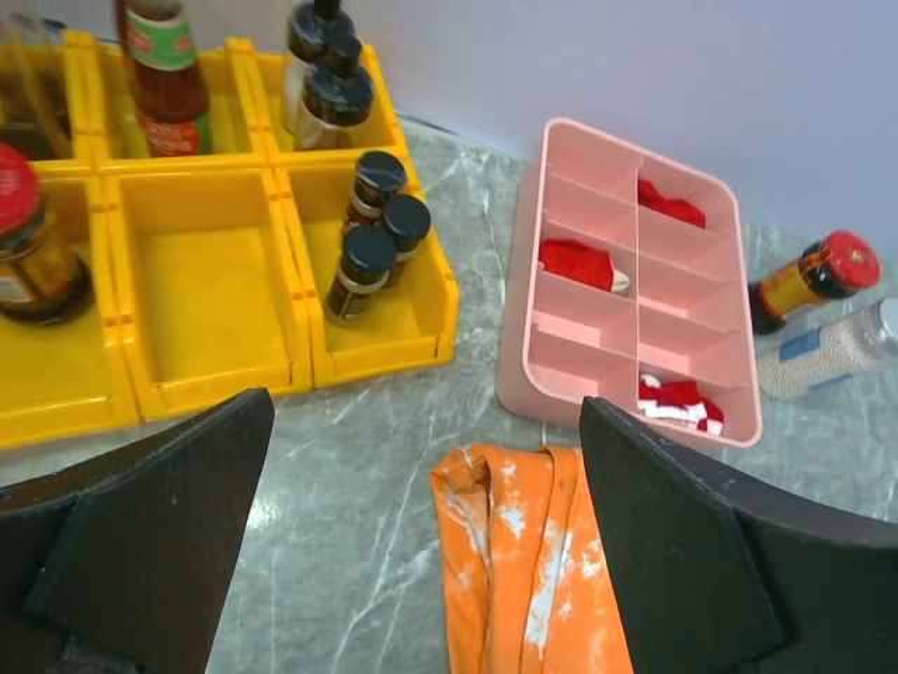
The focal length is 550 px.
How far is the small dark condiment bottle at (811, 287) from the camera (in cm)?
57.1
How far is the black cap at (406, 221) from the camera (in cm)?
42.7
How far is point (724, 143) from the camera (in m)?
0.620
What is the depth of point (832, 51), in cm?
51.0
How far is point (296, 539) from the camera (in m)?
0.411
